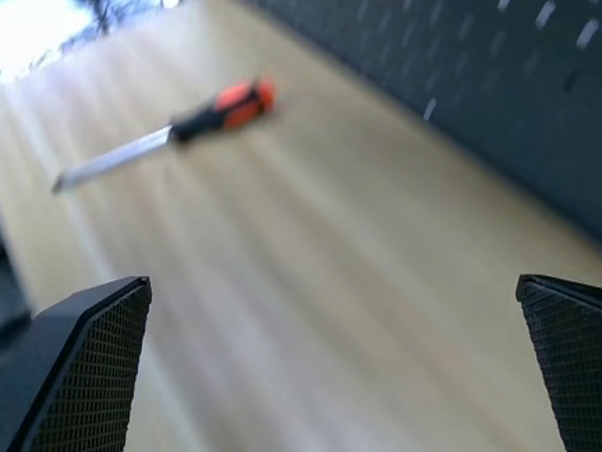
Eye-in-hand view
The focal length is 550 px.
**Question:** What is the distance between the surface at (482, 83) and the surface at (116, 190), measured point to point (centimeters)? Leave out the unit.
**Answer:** 25.8

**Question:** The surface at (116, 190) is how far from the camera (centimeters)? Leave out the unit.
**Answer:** 40.0

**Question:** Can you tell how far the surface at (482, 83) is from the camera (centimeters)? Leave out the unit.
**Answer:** 33.0

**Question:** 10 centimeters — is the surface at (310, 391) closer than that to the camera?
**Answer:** no

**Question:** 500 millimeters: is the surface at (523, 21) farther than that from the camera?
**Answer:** no

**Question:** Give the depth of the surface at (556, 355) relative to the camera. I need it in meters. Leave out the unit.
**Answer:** 0.093

